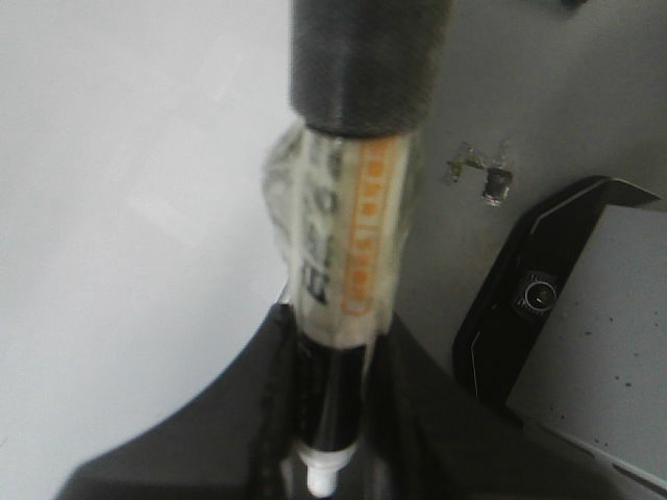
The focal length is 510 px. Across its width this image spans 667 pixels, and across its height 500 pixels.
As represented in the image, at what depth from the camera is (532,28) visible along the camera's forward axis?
1062 mm

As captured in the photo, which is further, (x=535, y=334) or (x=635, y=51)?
(x=635, y=51)

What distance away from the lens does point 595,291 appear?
2.488ft

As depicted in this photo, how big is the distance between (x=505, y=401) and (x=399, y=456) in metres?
0.845

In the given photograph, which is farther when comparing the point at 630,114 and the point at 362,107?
the point at 630,114

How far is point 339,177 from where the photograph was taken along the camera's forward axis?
7.9 cm

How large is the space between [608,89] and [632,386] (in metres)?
0.657

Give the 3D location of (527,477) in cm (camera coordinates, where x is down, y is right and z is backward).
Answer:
(3.0, 2.3, -6.1)

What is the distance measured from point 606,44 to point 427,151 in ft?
1.357

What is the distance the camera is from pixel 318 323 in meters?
0.099

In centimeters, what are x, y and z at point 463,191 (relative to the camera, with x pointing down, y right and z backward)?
(-7.3, 26.5, -105.1)

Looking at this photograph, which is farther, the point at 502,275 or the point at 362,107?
the point at 502,275

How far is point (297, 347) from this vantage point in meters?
0.106

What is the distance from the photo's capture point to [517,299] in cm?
88.5

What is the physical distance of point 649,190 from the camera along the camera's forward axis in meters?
1.005

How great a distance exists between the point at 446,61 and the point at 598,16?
0.315 m

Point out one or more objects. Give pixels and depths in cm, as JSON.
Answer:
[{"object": "marker", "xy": [339, 302], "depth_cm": 9.5}]

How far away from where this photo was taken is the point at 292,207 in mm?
89
